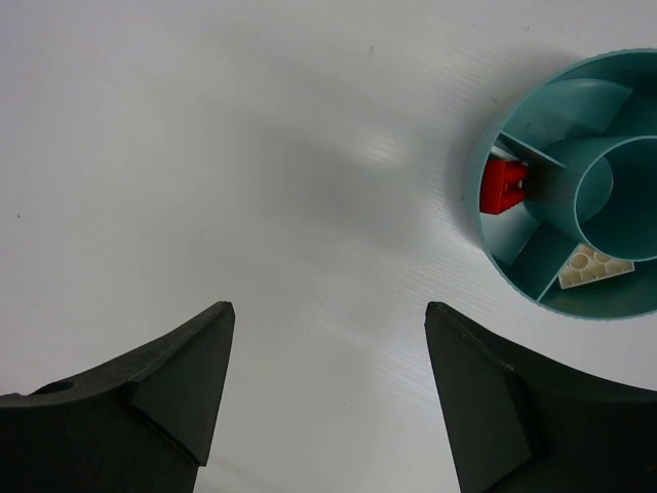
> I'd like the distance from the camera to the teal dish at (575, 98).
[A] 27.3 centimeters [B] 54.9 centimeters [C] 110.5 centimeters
A
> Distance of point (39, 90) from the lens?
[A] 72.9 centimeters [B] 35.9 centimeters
B
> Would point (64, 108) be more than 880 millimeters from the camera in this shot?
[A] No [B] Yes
A
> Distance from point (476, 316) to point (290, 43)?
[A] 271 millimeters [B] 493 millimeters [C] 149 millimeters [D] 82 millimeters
A
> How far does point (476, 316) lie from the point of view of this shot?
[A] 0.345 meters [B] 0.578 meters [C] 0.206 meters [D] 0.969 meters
A
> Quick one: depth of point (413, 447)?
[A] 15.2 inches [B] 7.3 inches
A
